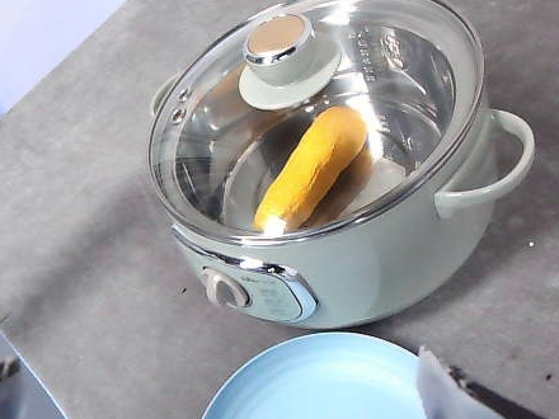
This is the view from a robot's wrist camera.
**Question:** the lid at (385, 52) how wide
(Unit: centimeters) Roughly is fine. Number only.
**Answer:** 24

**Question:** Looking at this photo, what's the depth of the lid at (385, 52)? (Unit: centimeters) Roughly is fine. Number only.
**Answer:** 44

